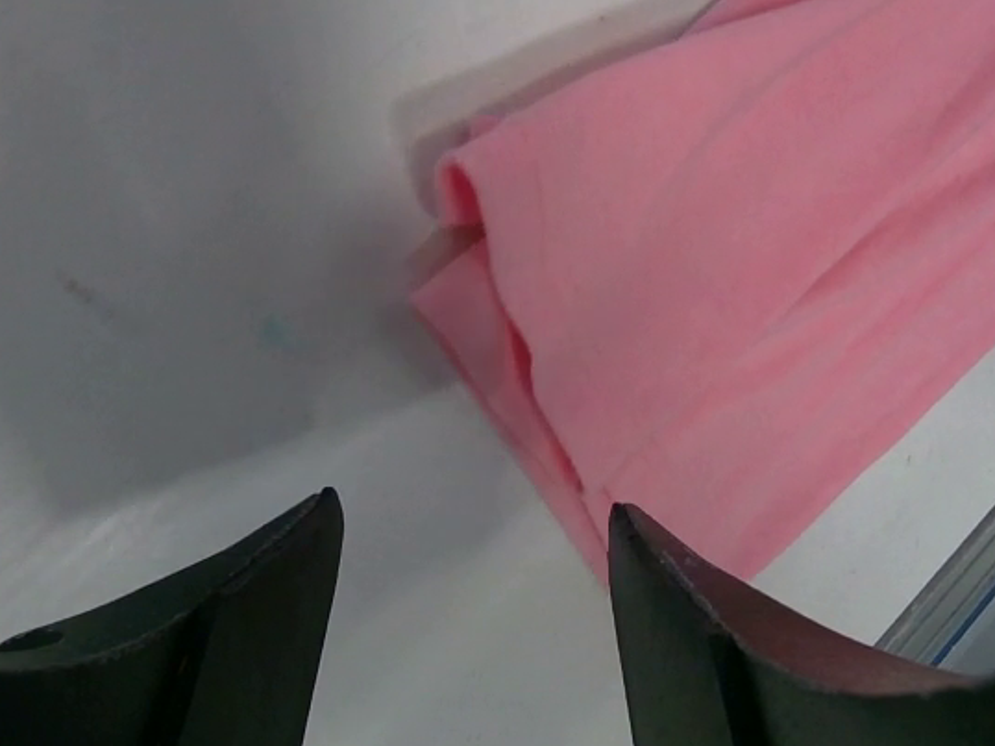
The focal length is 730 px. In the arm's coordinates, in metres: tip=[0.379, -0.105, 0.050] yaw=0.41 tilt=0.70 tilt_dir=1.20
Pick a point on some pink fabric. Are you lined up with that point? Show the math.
Pink fabric: pixel (761, 232)
Where the gripper would land, going straight down: (396, 444)
Gap right in the image ≈ 0.117 m
Gap up in the image ≈ 0.045 m
Image right, in the arm's axes = (cos(yaw), sin(yaw)) = (cos(0.41), sin(0.41)) = (0.917, 0.399)
Image up, in the arm's axes = (-sin(yaw), cos(yaw)) = (-0.399, 0.917)
Move = gap right × image right + gap up × image up = 0.117 × (0.917, 0.399) + 0.045 × (-0.399, 0.917) = (0.089, 0.088) m
Goal = tip + move = (0.379, -0.105) + (0.089, 0.088) = (0.468, -0.017) m
Length of the move = √(0.089² + 0.088²) = 0.125 m
Lined up (within 0.02 m)? 0.125 ≥ 0.02, so no
